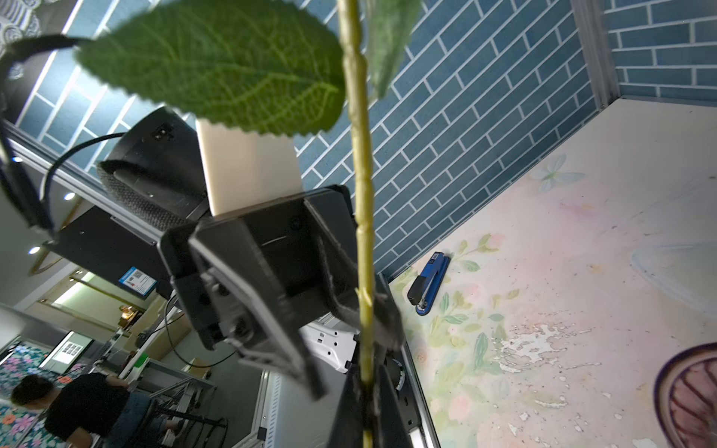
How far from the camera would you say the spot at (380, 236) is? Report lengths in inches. 29.3 inches
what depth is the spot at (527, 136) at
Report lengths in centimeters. 66.7 centimeters
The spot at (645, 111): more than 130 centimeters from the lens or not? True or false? false
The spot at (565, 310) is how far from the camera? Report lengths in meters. 0.423 meters
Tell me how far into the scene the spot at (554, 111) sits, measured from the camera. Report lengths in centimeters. 64.6 centimeters
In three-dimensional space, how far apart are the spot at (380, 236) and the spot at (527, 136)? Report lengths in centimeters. 46.4 centimeters
